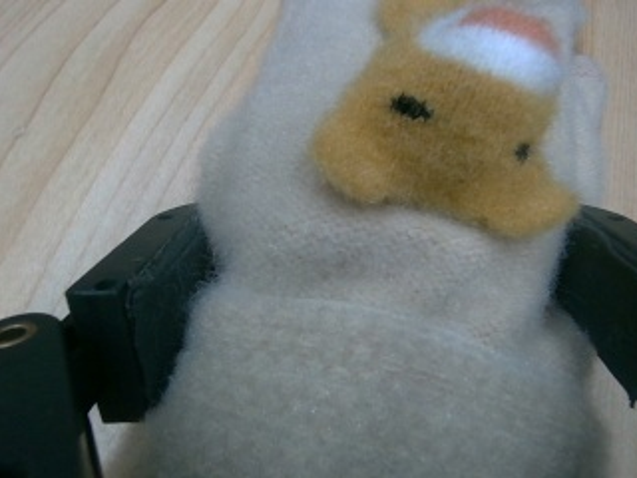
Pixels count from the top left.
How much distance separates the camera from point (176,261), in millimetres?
76
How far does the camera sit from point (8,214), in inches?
4.4
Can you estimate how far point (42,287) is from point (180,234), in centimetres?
4.5
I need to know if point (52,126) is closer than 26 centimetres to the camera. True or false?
true
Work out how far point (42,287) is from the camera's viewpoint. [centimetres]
10.4
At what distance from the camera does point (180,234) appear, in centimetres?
8.2
